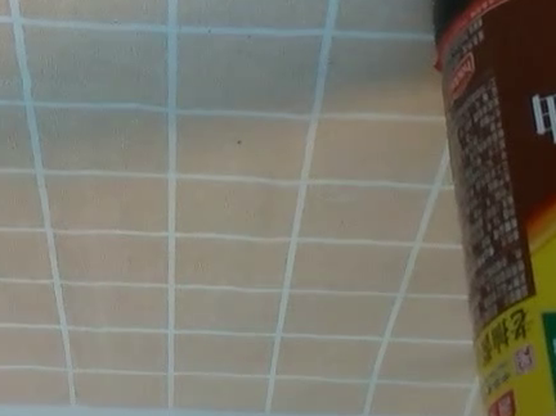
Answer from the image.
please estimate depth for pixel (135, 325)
Roughly 54.9 cm.

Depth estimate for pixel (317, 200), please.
Pixel (317, 200) sits about 46.3 cm away.

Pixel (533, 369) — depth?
Its depth is about 25.9 cm.

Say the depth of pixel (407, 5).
About 37.4 cm.

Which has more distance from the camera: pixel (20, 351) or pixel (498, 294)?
Pixel (20, 351) lies farther out.

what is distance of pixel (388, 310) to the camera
Approximately 53.0 cm.

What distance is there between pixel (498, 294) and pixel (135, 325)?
29.9 cm or so.

